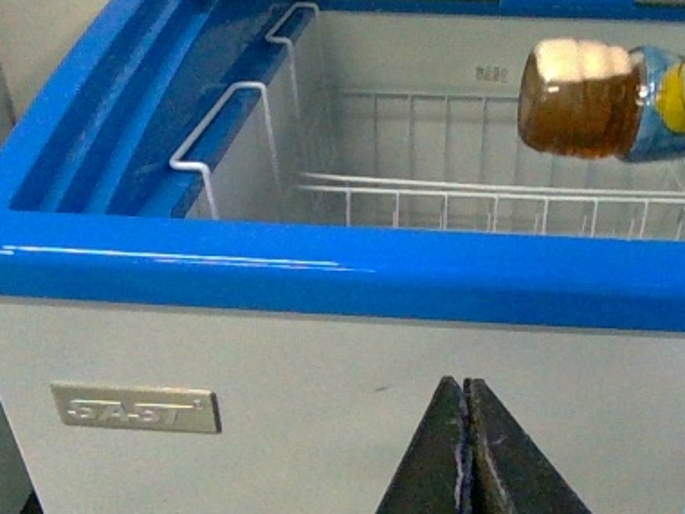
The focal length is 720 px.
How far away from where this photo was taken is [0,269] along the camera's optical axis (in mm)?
278

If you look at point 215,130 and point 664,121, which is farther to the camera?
point 215,130

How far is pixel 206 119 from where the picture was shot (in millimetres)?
440

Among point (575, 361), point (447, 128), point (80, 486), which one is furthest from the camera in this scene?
point (447, 128)

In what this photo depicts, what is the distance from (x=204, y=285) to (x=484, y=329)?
105 millimetres

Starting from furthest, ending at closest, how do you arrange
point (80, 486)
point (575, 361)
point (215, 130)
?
point (215, 130), point (80, 486), point (575, 361)

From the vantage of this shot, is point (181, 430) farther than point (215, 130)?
No

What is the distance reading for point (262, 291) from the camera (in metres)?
0.266

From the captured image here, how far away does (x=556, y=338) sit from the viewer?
265 millimetres

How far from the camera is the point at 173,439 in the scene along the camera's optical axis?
0.317 metres

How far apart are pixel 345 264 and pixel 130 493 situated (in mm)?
166

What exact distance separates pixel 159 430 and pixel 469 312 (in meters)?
0.146

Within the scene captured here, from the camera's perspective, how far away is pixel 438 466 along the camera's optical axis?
0.078 meters

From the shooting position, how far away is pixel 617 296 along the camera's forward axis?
249 mm

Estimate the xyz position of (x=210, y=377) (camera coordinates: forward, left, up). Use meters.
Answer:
(0.296, 0.053, -0.049)

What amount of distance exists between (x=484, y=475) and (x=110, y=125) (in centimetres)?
31.7

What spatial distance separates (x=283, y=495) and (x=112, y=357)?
98 millimetres

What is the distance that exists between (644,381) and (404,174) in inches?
21.88

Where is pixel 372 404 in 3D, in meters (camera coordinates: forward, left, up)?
(0.293, -0.012, -0.060)

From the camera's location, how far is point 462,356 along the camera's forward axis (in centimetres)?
27.4

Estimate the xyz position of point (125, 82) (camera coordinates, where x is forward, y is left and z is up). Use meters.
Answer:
(0.374, 0.110, 0.089)

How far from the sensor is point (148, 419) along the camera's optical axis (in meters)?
0.312

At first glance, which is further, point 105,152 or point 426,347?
point 105,152
